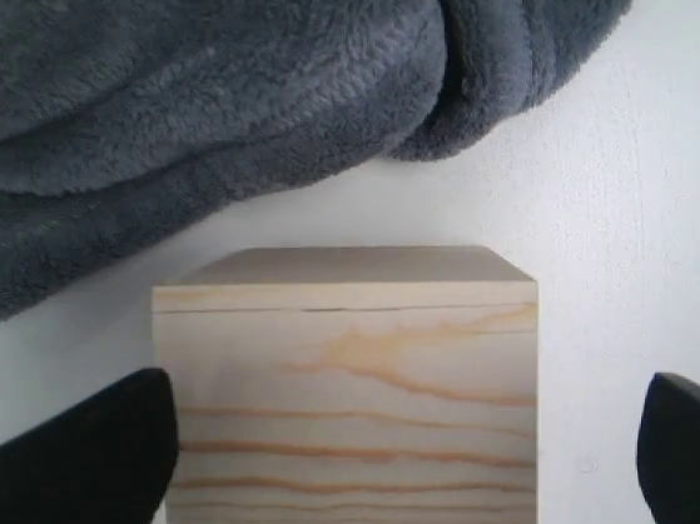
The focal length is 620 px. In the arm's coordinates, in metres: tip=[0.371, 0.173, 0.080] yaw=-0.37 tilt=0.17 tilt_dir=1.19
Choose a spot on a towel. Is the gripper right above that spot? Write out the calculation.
Towel: at (152, 115)
Going straight down, the gripper lands at: (405, 421)
Gap right in the image ≈ -0.064 m
Gap up in the image ≈ 0.064 m
Image right, in the arm's axes = (cos(yaw), sin(yaw)) = (cos(-0.37), sin(-0.37)) = (0.932, -0.362)
Image up, in the arm's axes = (-sin(yaw), cos(yaw)) = (0.362, 0.932)
Move = gap right · image right + gap up · image up = -0.064 · (0.932, -0.362) + 0.064 · (0.362, 0.932) = (-0.036, 0.083) m
New position = tip + move = (0.371, 0.173) + (-0.036, 0.083) = (0.335, 0.256) m
Distance to move = √((-0.036)² + 0.083²) = 0.090 m
Lined up (within 0.02 m)? 0.090 ≥ 0.02, so no
